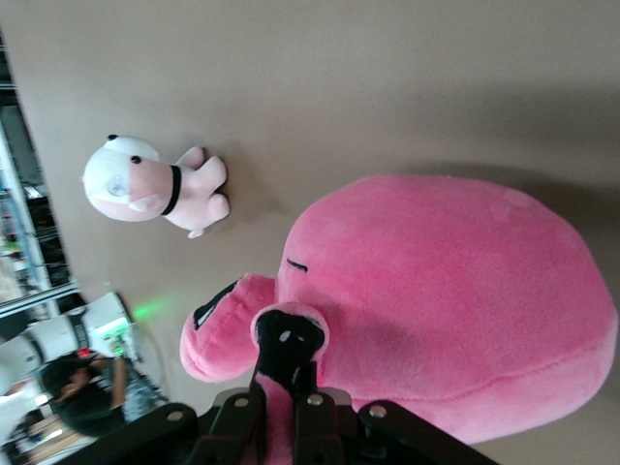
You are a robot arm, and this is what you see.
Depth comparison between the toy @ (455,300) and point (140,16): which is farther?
Point (140,16)
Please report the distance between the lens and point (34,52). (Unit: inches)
43.0 inches
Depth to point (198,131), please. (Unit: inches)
22.4 inches
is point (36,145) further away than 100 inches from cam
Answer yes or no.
No
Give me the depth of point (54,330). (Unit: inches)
41.0 inches
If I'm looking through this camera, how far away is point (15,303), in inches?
60.1 inches
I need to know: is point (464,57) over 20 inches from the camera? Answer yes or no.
No
